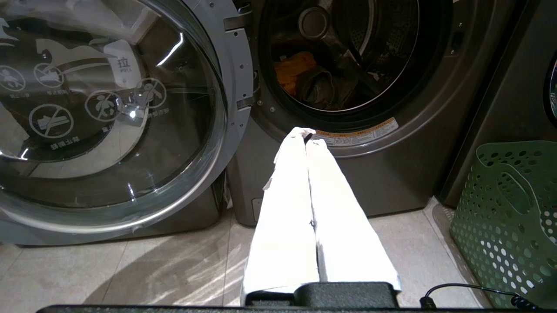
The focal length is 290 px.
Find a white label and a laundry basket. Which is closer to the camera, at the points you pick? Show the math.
White label: pixel (360, 137), depth ≈ 77.6 cm
Laundry basket: pixel (503, 226), depth ≈ 68.8 cm
Comparison: 68.8 < 77.6
Answer: laundry basket
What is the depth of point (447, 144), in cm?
80.5
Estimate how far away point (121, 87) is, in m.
0.473
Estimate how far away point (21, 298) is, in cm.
79.9
